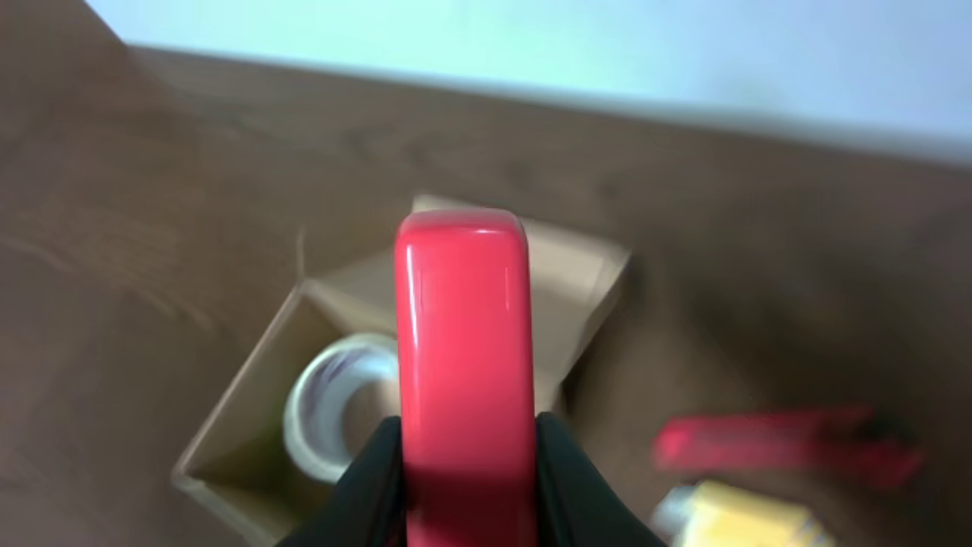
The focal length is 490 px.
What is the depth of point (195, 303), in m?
0.49
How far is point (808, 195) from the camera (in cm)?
40.4
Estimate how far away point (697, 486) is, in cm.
31.2
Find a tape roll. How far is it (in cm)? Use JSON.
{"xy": [356, 363], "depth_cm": 36.1}
